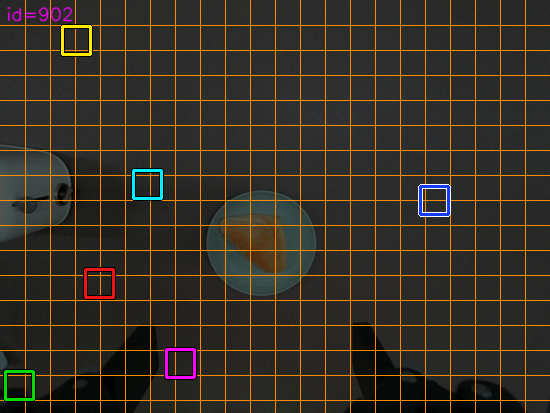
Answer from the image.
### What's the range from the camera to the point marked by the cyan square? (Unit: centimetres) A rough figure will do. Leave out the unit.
60

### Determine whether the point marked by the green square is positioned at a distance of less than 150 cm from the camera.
Yes

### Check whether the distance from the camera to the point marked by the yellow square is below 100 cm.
Yes

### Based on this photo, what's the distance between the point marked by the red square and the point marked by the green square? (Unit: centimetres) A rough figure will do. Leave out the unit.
28

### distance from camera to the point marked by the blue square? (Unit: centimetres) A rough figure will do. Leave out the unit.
62

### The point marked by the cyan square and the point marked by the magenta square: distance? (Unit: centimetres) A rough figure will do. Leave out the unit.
36

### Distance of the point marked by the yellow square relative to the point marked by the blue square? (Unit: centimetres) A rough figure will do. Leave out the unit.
69

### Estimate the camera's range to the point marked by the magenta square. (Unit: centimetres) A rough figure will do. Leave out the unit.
66

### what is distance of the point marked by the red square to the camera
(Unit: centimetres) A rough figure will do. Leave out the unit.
63

